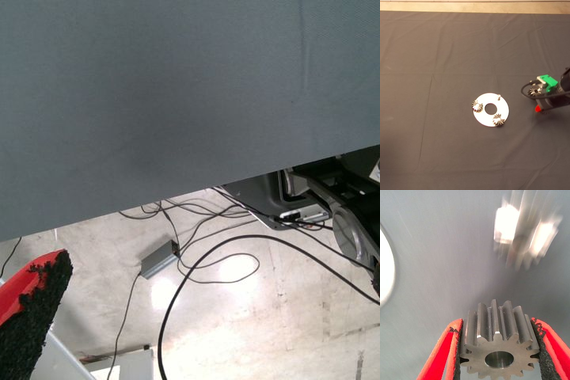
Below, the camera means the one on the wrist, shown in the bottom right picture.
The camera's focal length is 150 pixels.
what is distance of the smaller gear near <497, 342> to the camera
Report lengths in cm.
7.2 cm.
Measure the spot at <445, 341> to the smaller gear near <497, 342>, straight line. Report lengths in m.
0.025 m.
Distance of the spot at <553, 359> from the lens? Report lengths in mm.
64 mm.
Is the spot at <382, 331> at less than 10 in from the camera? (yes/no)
Yes.
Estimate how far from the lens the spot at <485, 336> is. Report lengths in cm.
7.2 cm.
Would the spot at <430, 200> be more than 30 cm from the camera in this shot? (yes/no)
No.
